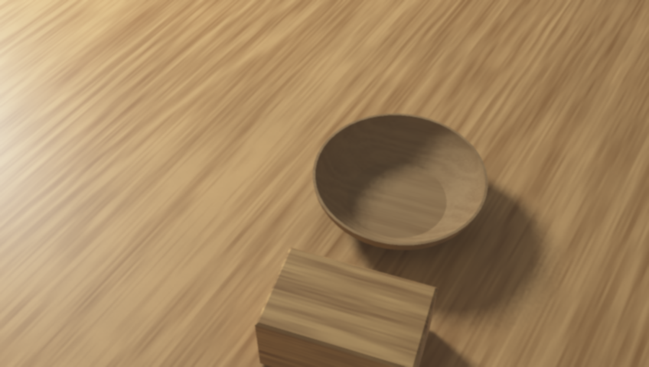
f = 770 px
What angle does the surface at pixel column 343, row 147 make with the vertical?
approximately 40 deg

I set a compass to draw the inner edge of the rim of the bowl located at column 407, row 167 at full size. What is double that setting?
approximately 93 millimetres

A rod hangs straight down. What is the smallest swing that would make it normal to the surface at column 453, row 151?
approximately 52 deg

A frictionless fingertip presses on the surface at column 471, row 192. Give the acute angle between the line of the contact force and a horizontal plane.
approximately 45 deg

